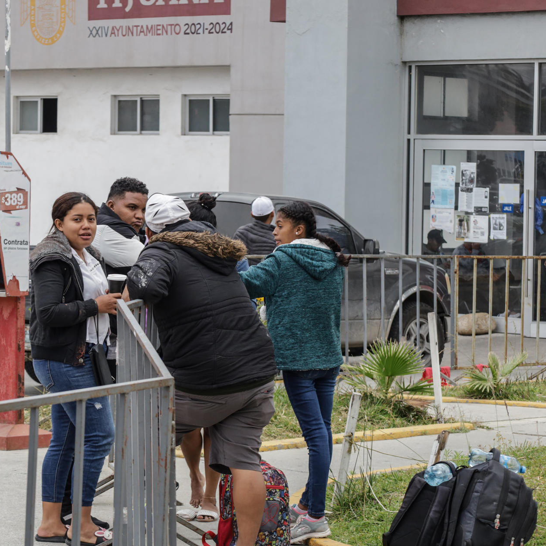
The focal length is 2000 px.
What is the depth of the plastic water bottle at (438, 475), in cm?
952.3
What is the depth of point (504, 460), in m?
9.703
